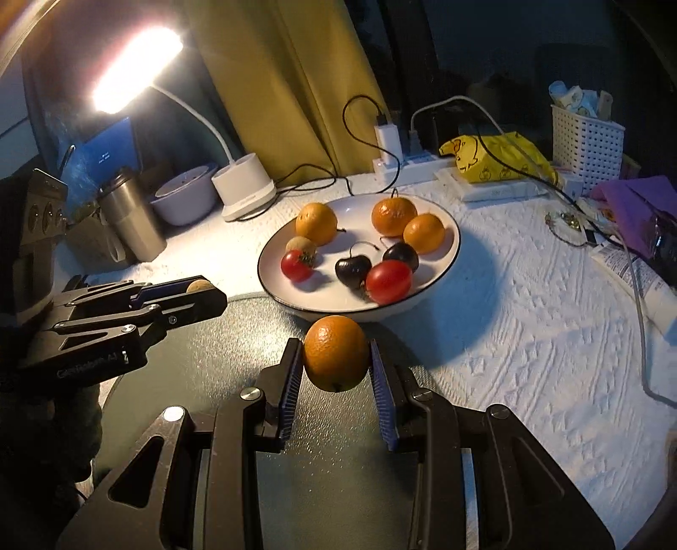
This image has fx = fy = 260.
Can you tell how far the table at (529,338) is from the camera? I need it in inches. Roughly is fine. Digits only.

5

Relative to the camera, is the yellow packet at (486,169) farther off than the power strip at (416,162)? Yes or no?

no

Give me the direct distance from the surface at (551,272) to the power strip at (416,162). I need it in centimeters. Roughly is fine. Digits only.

24

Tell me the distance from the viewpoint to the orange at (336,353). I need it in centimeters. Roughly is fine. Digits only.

10

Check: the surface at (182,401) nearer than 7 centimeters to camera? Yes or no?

no

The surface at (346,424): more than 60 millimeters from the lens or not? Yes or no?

yes

